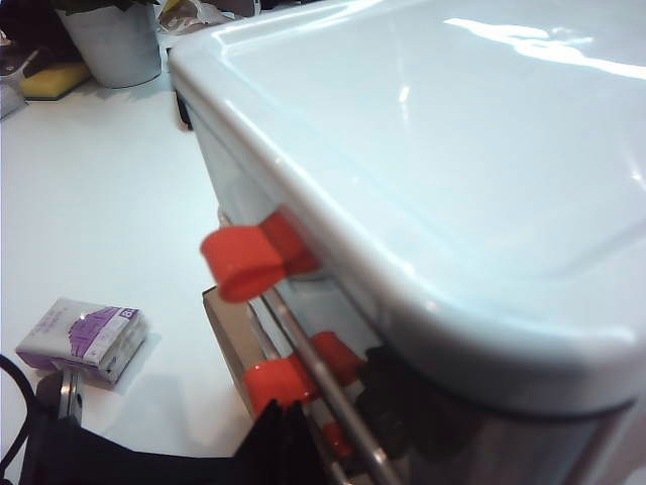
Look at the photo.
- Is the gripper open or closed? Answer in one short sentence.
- It's hard to tell from this view, because the gripper's tips are dark and partly hidden.
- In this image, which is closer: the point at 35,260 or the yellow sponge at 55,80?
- The point at 35,260
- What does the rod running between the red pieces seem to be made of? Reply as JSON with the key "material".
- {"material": "metal"}
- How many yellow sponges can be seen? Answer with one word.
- One
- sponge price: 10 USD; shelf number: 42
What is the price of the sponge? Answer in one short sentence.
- The sponge costs 10 USD.
